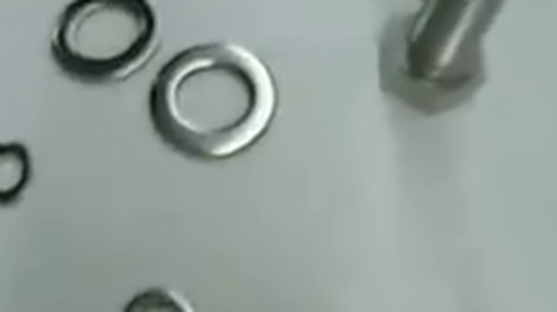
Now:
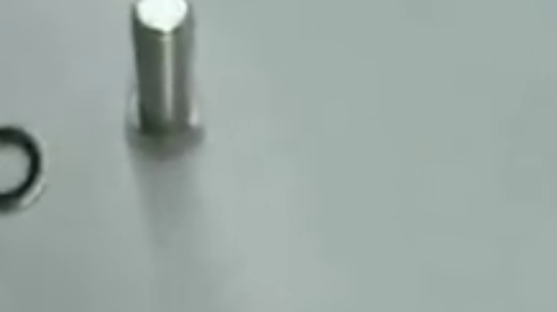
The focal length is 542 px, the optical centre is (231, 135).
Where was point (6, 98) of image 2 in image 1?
[202, 16]
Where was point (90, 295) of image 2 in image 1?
[306, 296]
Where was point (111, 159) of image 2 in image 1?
[345, 114]
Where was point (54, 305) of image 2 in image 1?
[253, 304]
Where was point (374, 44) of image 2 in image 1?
out of view
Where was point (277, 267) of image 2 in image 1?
[538, 283]
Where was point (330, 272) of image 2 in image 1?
out of view
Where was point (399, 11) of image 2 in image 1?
out of view
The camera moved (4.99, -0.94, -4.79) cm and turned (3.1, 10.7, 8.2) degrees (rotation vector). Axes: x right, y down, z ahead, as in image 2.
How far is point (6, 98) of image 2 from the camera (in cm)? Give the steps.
Same point in image 1: (202, 16)
Lens distortion: too large to triangulate
Estimated depth ≈ 21.7 cm
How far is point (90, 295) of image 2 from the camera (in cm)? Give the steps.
Same point in image 1: (306, 296)
Lens distortion: too large to triangulate
Estimated depth ≈ 18.0 cm
